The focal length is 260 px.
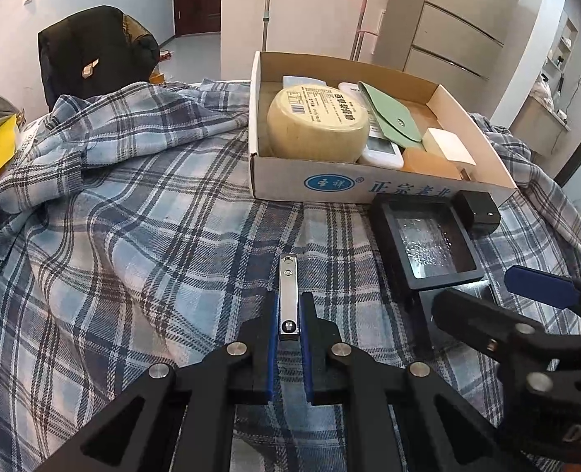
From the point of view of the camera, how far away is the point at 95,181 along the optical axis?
156mm

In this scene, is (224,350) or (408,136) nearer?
(224,350)

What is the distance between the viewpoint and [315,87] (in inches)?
6.59

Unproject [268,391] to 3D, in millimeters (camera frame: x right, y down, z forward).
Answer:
(-6, 45, 64)

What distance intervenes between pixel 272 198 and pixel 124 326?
4.66 inches

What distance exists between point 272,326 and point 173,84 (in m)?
0.28

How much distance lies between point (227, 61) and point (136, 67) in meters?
0.60

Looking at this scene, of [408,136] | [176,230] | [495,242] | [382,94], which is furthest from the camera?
[382,94]

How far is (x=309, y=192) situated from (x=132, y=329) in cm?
13.2

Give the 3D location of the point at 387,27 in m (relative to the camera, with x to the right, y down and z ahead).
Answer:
(0.550, -1.162, 0.989)

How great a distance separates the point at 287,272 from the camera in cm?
13.5

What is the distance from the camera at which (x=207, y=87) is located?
0.23 metres

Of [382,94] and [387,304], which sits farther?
[382,94]

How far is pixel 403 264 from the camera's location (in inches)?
5.13

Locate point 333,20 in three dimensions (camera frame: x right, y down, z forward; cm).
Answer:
(24.7, -122.6, 104.4)

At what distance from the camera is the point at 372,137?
194mm

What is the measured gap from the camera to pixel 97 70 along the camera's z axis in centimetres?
72.3

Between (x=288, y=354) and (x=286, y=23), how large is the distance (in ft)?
5.17

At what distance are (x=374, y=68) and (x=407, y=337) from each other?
0.28m

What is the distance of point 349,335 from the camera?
12.2cm

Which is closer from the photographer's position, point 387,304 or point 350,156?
point 387,304

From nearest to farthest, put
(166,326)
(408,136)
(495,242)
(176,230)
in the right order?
(166,326), (176,230), (495,242), (408,136)

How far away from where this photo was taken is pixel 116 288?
119 millimetres
